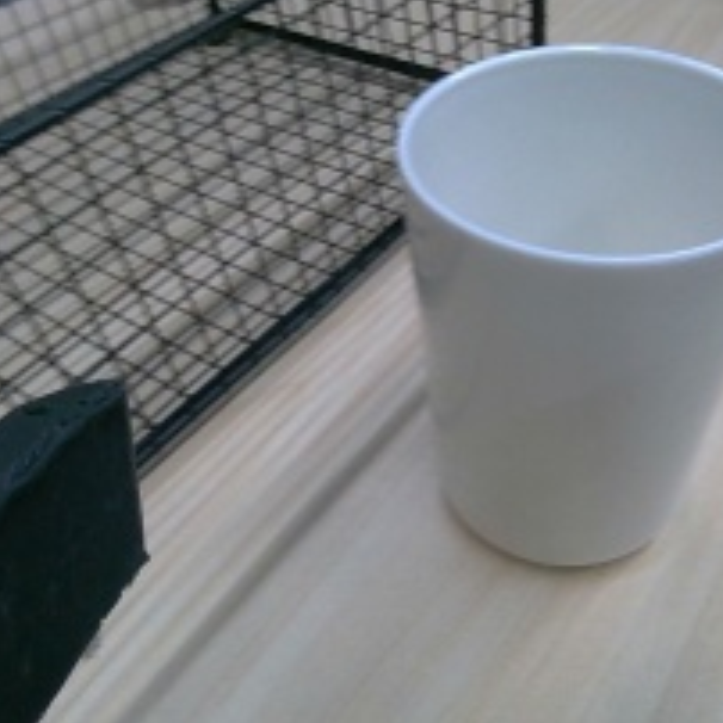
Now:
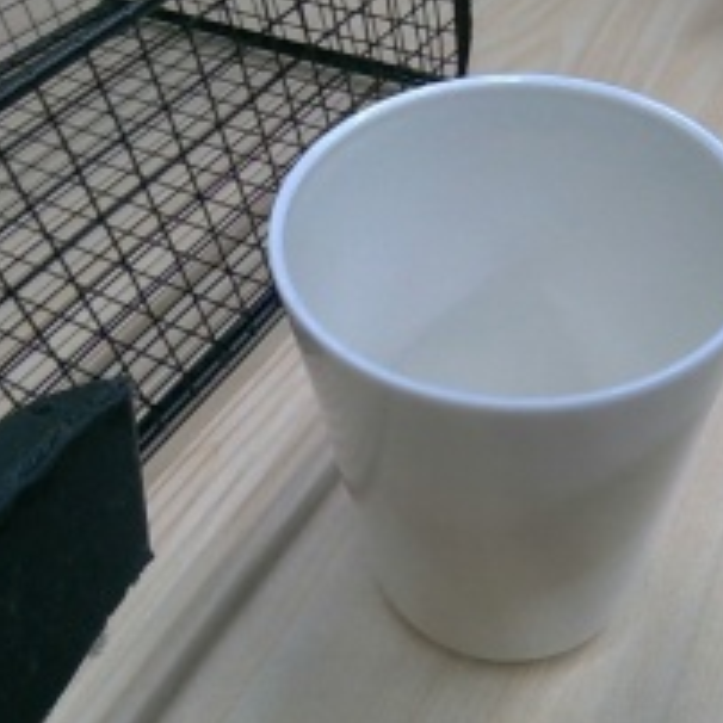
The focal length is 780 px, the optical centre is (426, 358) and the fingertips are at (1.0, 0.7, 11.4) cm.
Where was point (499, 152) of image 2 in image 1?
[575, 112]
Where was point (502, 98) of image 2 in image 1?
[582, 64]
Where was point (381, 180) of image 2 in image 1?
[471, 126]
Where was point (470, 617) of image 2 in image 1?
[530, 510]
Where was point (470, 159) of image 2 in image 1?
[550, 117]
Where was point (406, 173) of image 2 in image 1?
[493, 124]
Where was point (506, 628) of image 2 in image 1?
[557, 532]
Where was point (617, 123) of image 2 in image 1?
[679, 86]
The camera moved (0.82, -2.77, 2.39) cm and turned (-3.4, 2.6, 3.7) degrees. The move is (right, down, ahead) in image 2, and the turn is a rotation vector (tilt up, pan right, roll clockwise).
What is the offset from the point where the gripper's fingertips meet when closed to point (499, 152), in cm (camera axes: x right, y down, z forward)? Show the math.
In image 1: (575, 112)
Lens distortion: small
Without the rotation = (575, 112) rotated by (3.4, -2.6, -3.7) degrees = (524, 54)
Parallax in y = 54 - 152 = -98 px
Pixels from centre = 54 - 358 = -304 px
Depth = (focal length * move down - pixels from centre * move ahead) / parallax = (780 * (-2.77) - (-304) * 2.39) / (-98) = (-2160.6 - (-726.56)) / (-98) = -1434.04 / (-98) = 14.6 cm
Right of the camera = (x - centre x) * depth / focal length = (499 - 426) * 14.6 / 780 = 1.4 cm
Down from the camera = (y - centre y) * depth / focal length = (152 - 358) * 14.6 / 780 = -3.9 cm
From the fingertips = (right, down, depth) - fingertips = (1.4, -3.9, 14.6) - (1.0, 0.7, 11.4) = (0.4, -4.6, 3.2) cm
Would the fingertips close on that exact spot? no
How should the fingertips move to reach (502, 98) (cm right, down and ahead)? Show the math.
In image 1: (582, 64)
Lens distortion: small
Without the rotation = (582, 64) rotated by (3.4, -2.6, -3.7) degrees = (528, 4)
Parallax in y = 4 - 98 = -94 px
Pixels from centre = 4 - 358 = -354 px
Depth = (focal length * move down - pixels from centre * move ahead) / parallax = (780 * (-2.77) - (-354) * 2.39) / (-94) = (-2160.6 - (-846.06)) / (-94) = -1314.54 / (-94) = 14.0 cm
Right of the camera = (x - centre x) * depth / focal length = (502 - 426) * 14.0 / 780 = 1.4 cm
Down from the camera = (y - centre y) * depth / focal length = (98 - 358) * 14.0 / 780 = -4.7 cm
From the fingertips = (right, down, depth) - fingertips = (1.4, -4.7, 14.0) - (1.0, 0.7, 11.4) = (0.4, -5.4, 2.6) cm
Would the fingertips close on that exact spot? no
